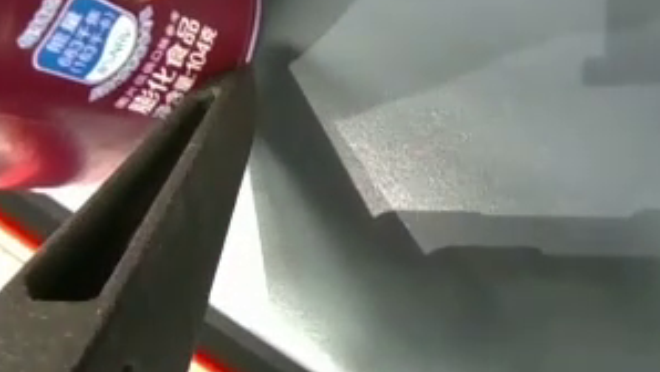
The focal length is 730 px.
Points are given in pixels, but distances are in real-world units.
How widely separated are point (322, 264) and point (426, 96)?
1.58 inches

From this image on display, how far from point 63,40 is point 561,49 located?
0.277 ft

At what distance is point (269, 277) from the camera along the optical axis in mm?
157

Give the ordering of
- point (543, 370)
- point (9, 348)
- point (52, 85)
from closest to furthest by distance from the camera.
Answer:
point (9, 348), point (52, 85), point (543, 370)

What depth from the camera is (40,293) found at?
0.090 m

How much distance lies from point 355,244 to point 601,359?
0.053 meters

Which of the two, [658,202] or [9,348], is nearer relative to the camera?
[9,348]

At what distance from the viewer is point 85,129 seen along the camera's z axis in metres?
0.119

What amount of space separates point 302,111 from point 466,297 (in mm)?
50

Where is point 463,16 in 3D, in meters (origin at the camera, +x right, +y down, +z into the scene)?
(0.026, -0.033, 0.139)

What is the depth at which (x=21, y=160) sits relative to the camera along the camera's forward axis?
119 mm

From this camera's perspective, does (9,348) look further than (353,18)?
No

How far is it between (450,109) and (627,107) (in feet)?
0.113

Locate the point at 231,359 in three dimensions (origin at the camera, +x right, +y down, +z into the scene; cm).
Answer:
(-1.9, 3.4, 15.7)

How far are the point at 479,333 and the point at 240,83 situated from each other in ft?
0.218

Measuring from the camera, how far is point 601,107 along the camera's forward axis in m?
0.132

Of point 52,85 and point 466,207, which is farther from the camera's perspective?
point 466,207

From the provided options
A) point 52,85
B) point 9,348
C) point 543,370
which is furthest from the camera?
point 543,370

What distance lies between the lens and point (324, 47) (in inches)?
5.85

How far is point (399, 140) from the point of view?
5.72 inches

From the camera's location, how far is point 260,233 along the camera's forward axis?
15.6cm

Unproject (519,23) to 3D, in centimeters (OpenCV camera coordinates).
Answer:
(3.6, -3.1, 13.6)

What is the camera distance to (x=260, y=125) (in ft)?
0.506
